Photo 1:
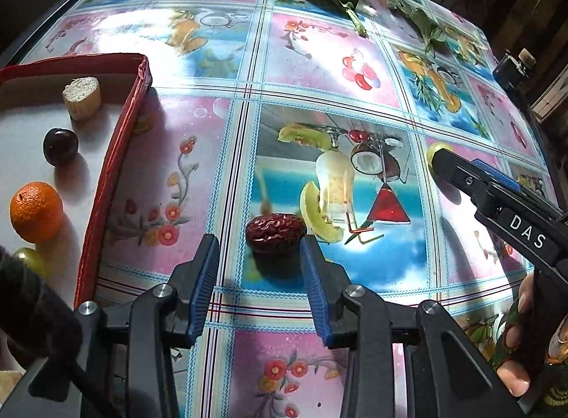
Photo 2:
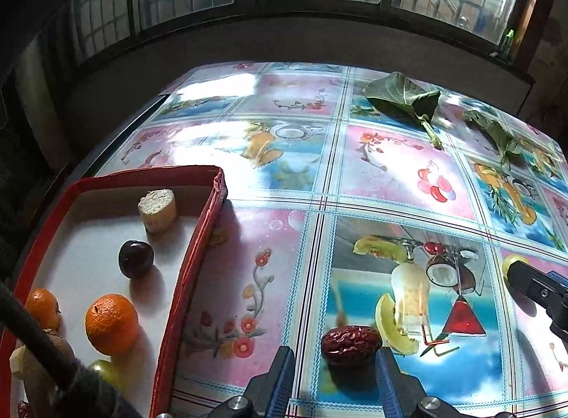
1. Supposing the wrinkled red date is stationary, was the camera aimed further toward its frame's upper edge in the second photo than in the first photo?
yes
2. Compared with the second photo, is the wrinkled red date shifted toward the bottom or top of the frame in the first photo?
top
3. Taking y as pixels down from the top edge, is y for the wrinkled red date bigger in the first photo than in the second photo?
no
